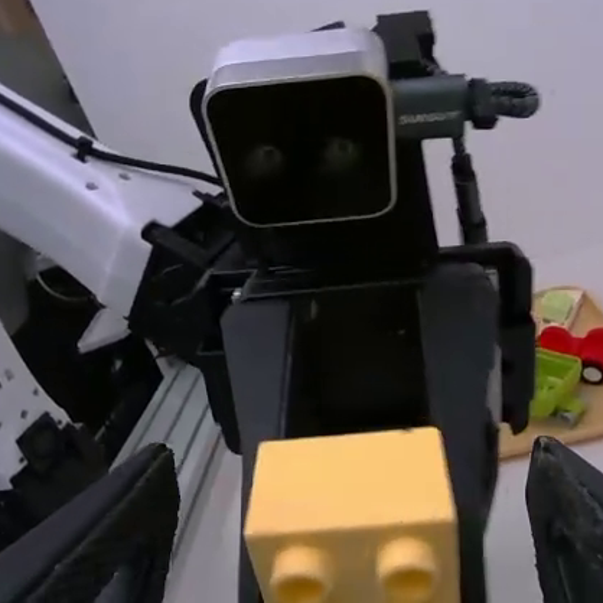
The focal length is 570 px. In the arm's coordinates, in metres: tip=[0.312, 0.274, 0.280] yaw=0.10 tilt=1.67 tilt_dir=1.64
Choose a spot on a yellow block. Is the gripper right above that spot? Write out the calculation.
Yellow block: at (349, 520)
Going straight down, the gripper lands at: (350, 470)
Offset right in the image ~ 0.001 m
Offset up in the image ~ -0.012 m
Image right, in the arm's axes = (cos(yaw), sin(yaw)) = (cos(0.10), sin(0.10)) = (0.995, 0.100)
Image up, in the arm's axes = (-sin(yaw), cos(yaw)) = (-0.100, 0.995)
Move = offset right * image right + offset up * image up = 0.001 * (0.995, 0.100) + (-0.012) * (-0.100, 0.995) = (0.002, -0.012) m
Goal = tip + move = (0.312, 0.274) + (0.002, -0.012) = (0.314, 0.262) m
Distance to move = sqrt(0.002**2 + (-0.012)**2) = 0.012 m
Lined up (within 0.02 m)? 0.012 < 0.02, so yes
